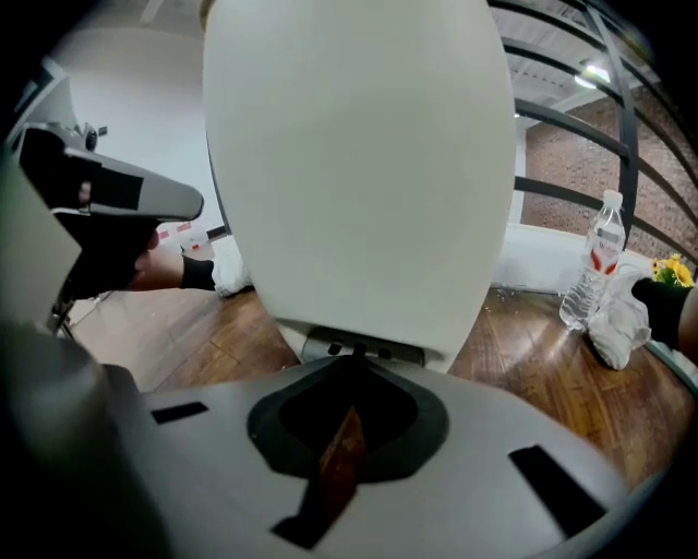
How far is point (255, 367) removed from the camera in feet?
0.598

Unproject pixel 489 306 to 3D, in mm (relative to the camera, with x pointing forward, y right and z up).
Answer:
(241, 247, -52)

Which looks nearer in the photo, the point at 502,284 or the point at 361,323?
the point at 361,323

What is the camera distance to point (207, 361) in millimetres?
187

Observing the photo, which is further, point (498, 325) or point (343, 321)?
point (498, 325)

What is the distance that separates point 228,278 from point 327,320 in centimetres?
34.1

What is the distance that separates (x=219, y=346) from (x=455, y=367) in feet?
1.107

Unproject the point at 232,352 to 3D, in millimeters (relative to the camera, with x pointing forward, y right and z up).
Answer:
(205, -176, -112)

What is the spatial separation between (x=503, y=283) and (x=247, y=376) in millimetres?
477

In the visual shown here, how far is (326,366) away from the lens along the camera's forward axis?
8.8cm

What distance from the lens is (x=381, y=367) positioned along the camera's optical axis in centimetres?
8.6

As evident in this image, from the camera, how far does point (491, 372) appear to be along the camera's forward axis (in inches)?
5.53

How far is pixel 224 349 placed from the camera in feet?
0.686

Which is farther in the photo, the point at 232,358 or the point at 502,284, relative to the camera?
the point at 502,284

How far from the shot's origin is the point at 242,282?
13.57 inches

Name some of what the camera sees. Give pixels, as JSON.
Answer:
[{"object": "bottle", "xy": [594, 262]}]

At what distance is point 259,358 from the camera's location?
0.640ft

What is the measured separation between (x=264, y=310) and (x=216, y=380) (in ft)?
0.497
